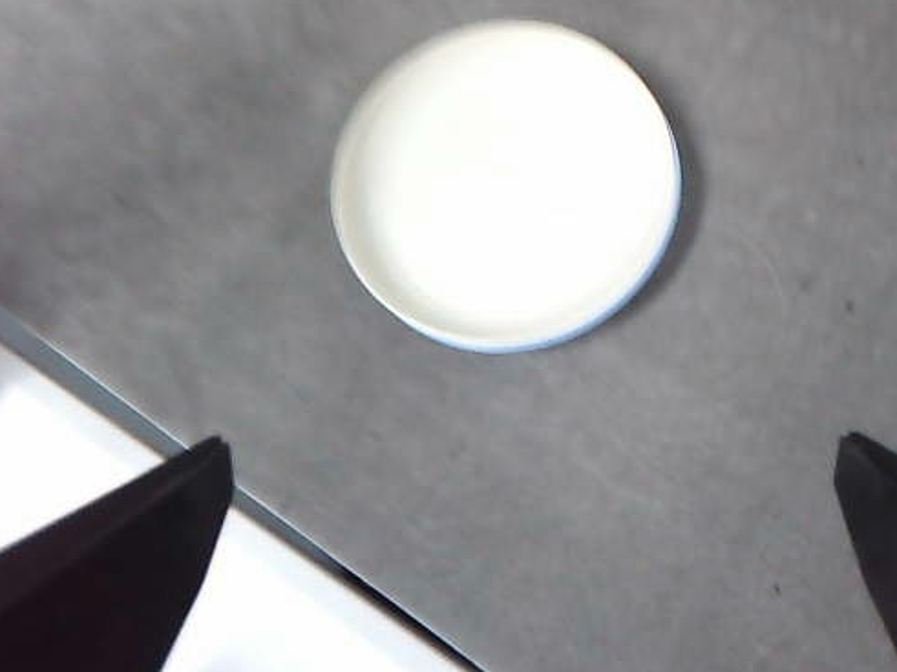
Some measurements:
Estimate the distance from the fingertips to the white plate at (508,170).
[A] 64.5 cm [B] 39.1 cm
B

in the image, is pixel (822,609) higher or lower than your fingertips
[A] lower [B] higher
A

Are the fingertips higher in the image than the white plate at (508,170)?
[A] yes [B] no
B

